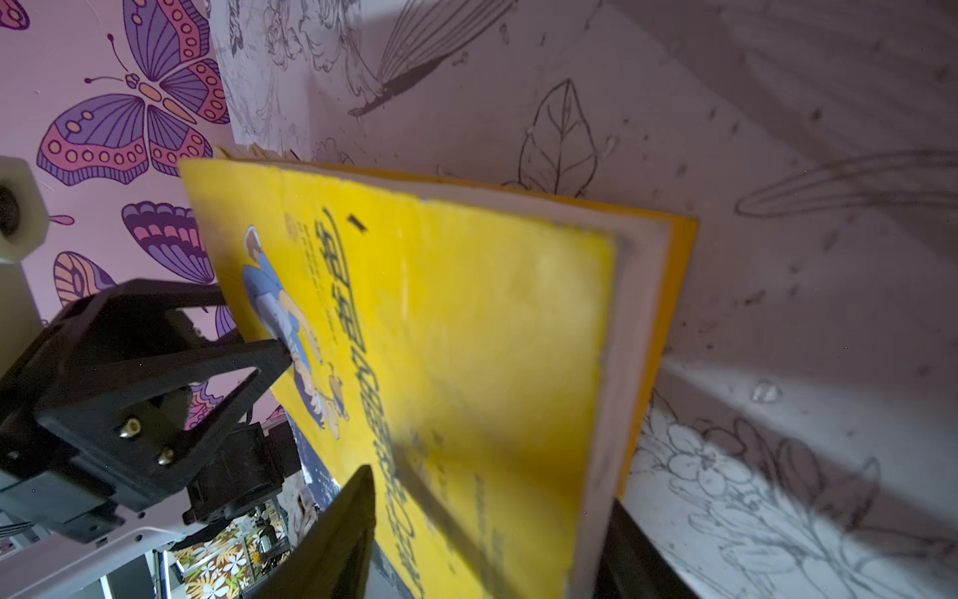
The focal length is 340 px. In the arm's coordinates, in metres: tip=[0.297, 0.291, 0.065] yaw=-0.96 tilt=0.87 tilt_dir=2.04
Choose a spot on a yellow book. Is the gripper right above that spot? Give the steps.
Yellow book: at (427, 392)
Where the gripper would land: (466, 484)
Gap right in the image ~ -0.009 m
Gap up in the image ~ 0.028 m
Image right, in the arm's axes = (cos(yaw), sin(yaw)) = (cos(-0.96), sin(-0.96)) = (0.574, -0.819)
Image up, in the arm's axes = (-sin(yaw), cos(yaw)) = (0.819, 0.574)
Move = gap right * image right + gap up * image up = -0.009 * (0.574, -0.819) + 0.028 * (0.819, 0.574) = (0.018, 0.023) m
Goal = tip + move = (0.297, 0.291) + (0.018, 0.023) = (0.315, 0.314) m
Distance to move = sqrt(0.018**2 + 0.023**2) = 0.029 m
Lined up (within 0.02 m)? 0.029 >= 0.02, so no
